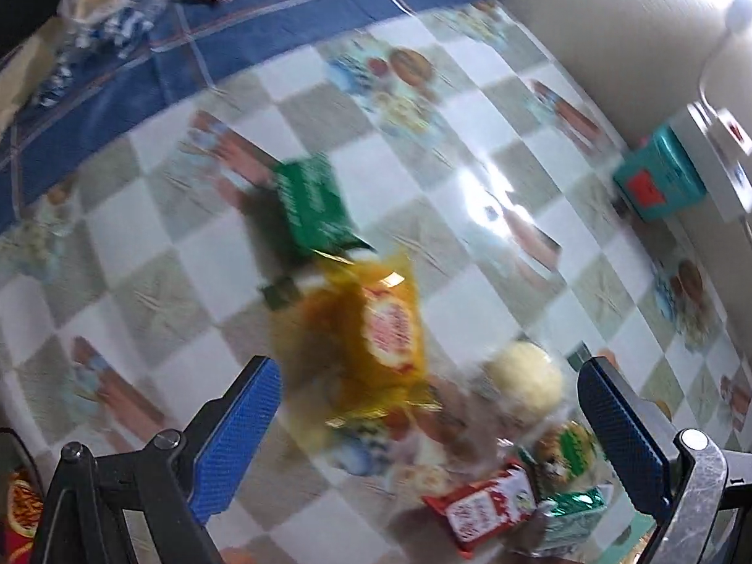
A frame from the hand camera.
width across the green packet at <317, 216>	3.9 cm.
